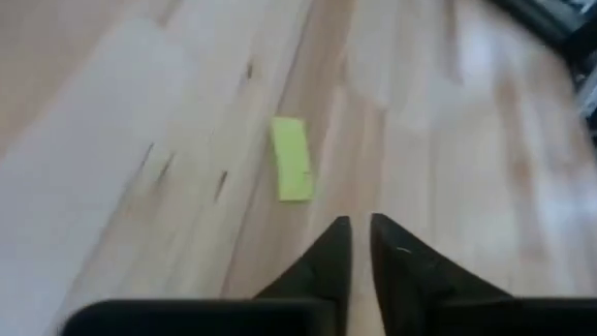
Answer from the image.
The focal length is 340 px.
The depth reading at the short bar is 19.0 centimetres.
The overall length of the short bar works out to 5.2 centimetres.
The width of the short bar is 2.1 centimetres.
